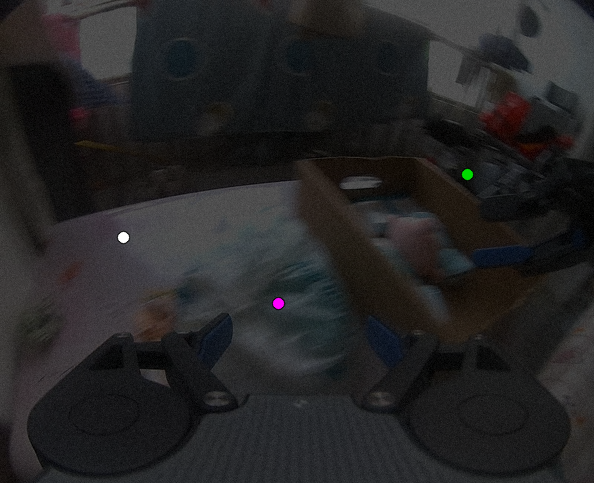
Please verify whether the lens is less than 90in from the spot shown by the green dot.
yes

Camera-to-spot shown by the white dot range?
approximately 17.2in

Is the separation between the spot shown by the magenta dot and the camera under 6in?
no

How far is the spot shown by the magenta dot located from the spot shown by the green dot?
approximately 69.3in

